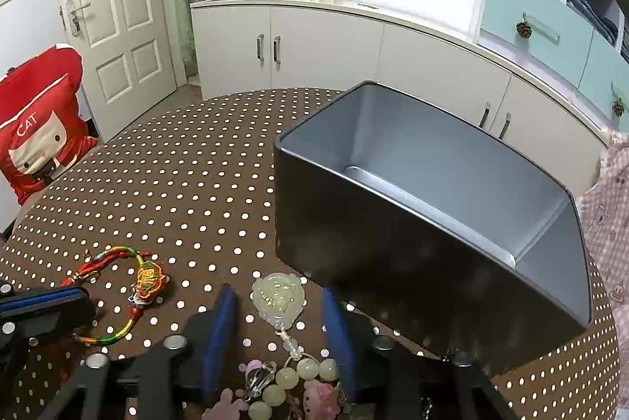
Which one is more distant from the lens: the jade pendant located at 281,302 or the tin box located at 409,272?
jade pendant
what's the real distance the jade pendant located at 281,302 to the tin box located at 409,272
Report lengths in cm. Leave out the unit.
6.0
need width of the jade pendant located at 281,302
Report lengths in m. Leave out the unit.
0.026
